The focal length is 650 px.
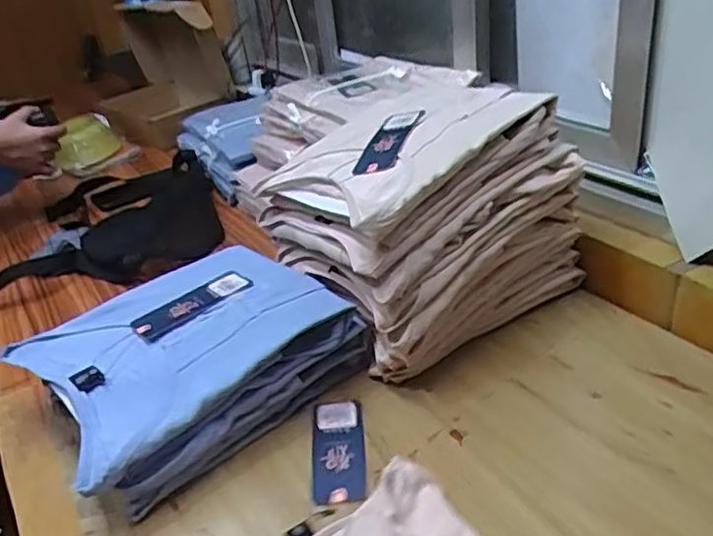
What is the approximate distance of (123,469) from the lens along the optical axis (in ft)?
1.657

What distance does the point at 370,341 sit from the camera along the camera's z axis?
2.175 feet

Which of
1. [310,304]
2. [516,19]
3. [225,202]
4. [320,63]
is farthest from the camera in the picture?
[320,63]

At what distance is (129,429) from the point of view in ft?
1.731

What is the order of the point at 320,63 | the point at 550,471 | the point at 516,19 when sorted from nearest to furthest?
the point at 550,471
the point at 516,19
the point at 320,63

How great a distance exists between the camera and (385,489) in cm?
51.0

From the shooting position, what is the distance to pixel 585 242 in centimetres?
73.0

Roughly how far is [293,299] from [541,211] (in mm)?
261

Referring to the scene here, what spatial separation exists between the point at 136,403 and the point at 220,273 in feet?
0.587

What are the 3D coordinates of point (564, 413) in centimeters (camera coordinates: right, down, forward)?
(18.9, 13.2, 59.3)

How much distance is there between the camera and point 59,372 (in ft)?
1.896

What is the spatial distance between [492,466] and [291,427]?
0.184 m

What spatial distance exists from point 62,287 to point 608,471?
728mm

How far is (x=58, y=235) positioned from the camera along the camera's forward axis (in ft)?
3.323

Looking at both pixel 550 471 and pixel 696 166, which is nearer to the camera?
pixel 550 471

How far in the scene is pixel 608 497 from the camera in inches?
19.83

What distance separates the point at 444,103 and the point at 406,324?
0.257 m

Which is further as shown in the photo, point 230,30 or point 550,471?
point 230,30

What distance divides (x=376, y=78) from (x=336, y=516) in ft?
2.203

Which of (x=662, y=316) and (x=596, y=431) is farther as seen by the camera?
(x=662, y=316)

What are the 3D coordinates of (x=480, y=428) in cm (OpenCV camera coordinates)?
(11.1, 14.3, 58.6)

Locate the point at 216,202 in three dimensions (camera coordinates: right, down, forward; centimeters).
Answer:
(-23.6, -11.0, 110.3)

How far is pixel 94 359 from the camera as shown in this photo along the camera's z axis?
599 mm
